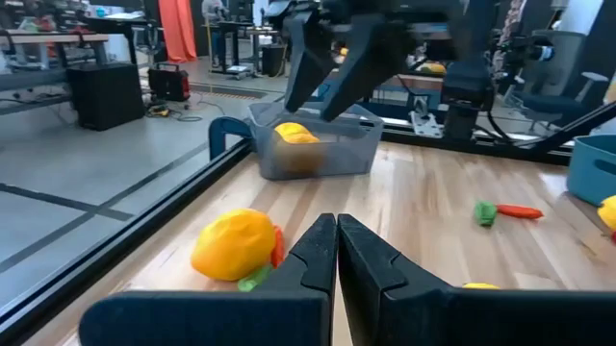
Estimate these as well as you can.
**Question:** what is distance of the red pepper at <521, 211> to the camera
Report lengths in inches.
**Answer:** 15.6 inches from the camera.

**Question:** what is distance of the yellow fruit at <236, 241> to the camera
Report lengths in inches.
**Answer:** 10.2 inches from the camera.

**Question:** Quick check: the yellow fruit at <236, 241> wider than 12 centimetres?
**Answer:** no

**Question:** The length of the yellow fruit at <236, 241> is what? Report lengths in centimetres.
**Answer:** Around 7.4 centimetres, longest side.

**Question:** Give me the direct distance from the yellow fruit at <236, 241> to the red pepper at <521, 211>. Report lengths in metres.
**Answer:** Somewhere around 0.360 metres.

